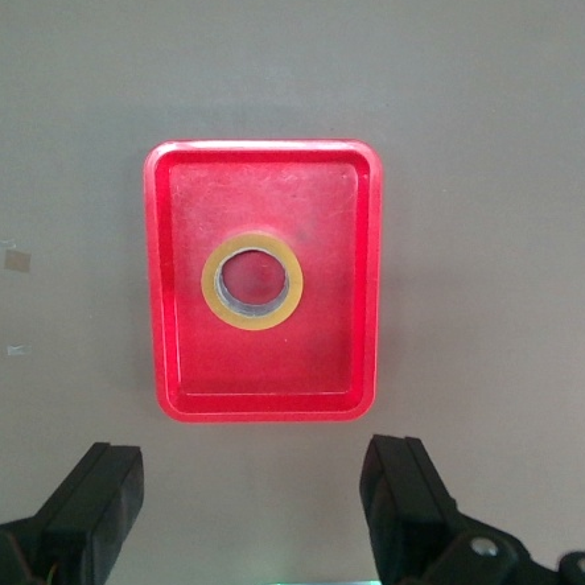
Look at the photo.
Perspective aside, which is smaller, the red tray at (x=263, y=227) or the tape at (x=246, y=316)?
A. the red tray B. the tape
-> B.
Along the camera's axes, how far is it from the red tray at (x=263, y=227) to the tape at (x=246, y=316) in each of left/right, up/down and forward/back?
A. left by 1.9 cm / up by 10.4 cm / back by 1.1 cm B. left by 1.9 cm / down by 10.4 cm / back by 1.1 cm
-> B.
